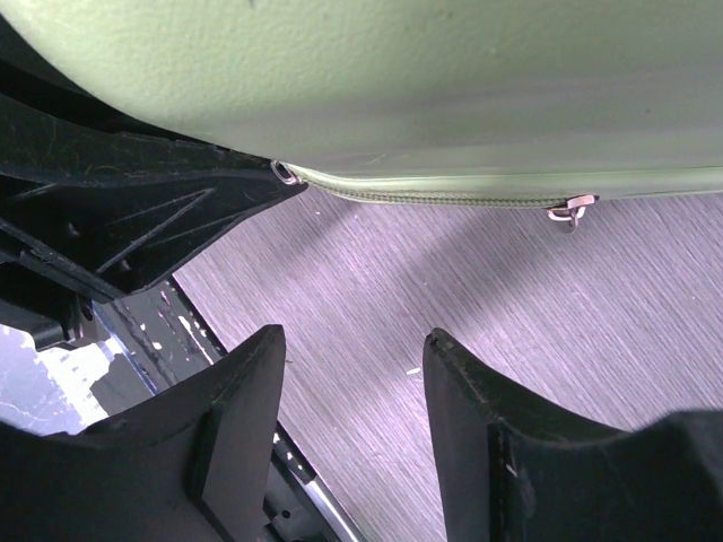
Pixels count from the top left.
How far into the scene is the surface at (54, 285), counting from the camera? Answer: ~159 mm
Which has more distance from the camera: the surface at (165, 260) or the surface at (198, 149)? Answer: the surface at (165, 260)
Do you think the surface at (29, 195) or the surface at (366, 420) is closer to the camera? Answer: the surface at (29, 195)
